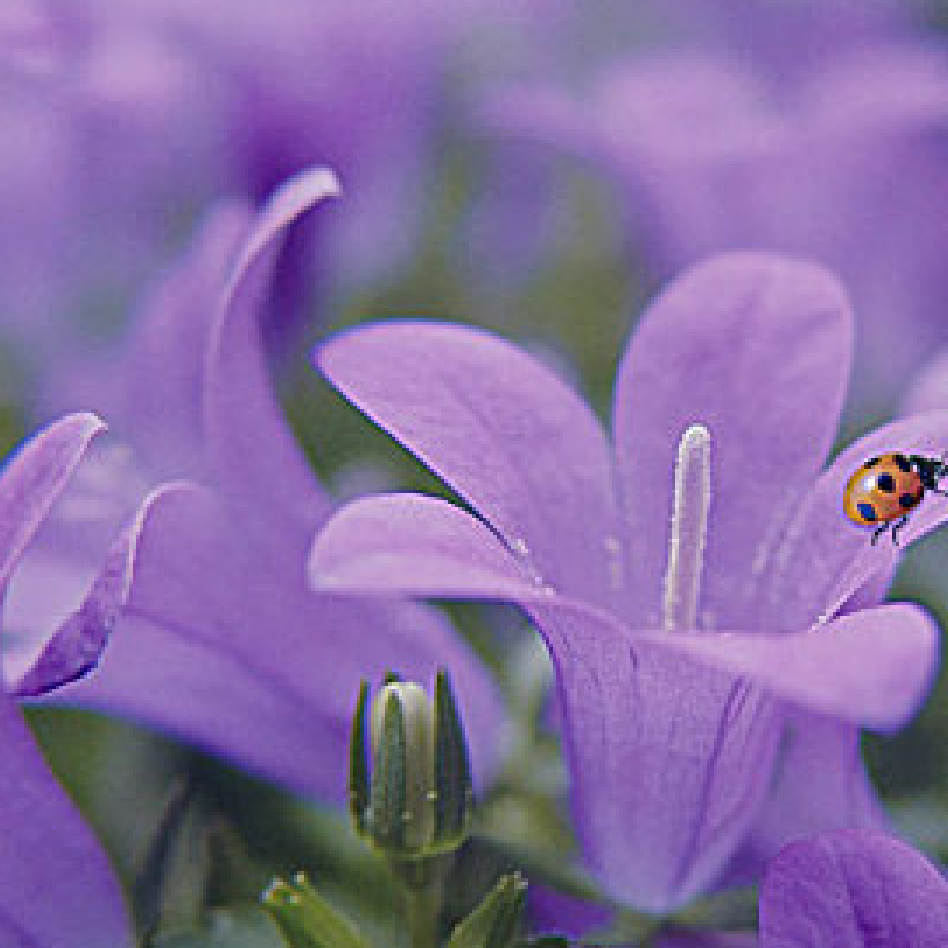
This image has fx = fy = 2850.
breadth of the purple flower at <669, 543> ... 2.8 centimetres
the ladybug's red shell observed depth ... 11.0 centimetres
